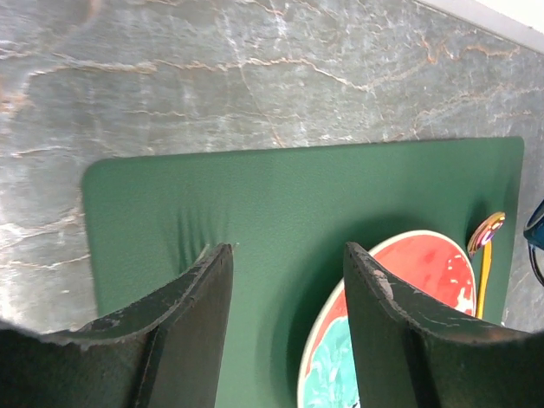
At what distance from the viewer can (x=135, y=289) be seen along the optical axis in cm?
22.1

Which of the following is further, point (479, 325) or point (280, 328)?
point (280, 328)

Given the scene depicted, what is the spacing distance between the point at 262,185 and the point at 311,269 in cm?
8.0

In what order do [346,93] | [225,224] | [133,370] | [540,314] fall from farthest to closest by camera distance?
[540,314]
[346,93]
[225,224]
[133,370]

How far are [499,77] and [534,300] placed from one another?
33.2cm

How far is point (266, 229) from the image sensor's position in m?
0.258

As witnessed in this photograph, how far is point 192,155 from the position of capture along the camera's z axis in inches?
8.81

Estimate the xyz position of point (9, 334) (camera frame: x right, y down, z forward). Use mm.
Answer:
(-25, 13, 37)

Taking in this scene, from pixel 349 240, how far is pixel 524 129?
275mm

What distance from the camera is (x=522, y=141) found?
410mm

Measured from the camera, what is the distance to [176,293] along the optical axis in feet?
0.315

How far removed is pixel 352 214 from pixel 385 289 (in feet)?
0.669

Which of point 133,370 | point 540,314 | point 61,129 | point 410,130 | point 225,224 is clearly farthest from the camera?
point 540,314

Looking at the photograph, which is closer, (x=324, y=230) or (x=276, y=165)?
(x=276, y=165)

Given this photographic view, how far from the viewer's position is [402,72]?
296mm

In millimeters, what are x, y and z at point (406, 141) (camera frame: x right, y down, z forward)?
(115, -53, 313)

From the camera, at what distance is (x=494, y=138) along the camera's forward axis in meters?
0.378

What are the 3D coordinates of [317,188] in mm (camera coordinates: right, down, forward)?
(34, -11, 273)

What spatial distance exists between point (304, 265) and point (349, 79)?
0.141 metres

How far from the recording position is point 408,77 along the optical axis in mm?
301

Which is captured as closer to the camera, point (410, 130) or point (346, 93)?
point (346, 93)

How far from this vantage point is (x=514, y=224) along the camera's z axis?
0.432 meters
